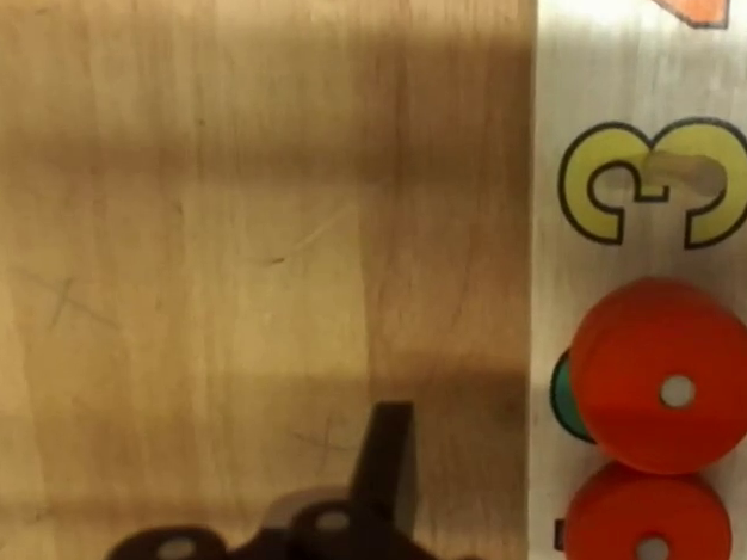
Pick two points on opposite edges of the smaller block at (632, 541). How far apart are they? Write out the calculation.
True span: about 3.7 cm
Edges: (564, 532), (731, 555)
Apparent span = sqrt((731 - 564)^2 + (555 - 532)^2) = 169 px
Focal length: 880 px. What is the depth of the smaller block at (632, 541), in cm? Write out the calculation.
Depth = focal length * true span / apparent span = 880 * 3.7 / 169 = 19.3 cm
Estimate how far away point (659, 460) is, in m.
0.174
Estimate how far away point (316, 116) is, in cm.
18.4
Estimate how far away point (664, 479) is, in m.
0.185
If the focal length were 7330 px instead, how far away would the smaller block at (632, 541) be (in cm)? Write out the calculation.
Depth = focal length * true span / apparent span = 7330 * 3.7 / 169 = 160.5 cm
